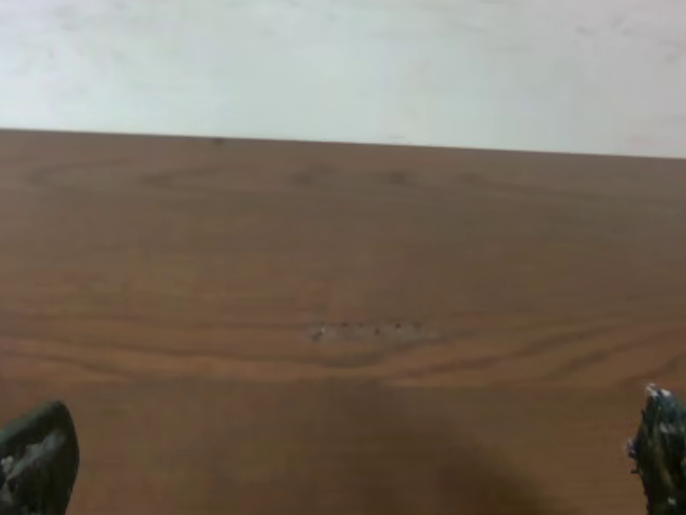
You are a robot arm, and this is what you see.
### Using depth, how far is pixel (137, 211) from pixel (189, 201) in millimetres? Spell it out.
Forty-three millimetres.

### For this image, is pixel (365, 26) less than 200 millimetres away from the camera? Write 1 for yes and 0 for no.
0

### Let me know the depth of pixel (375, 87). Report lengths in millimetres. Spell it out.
Five hundred sixty-seven millimetres.

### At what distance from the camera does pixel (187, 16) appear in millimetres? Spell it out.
Five hundred twenty-six millimetres.

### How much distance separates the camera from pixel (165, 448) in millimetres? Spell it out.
Two hundred seventy-four millimetres.

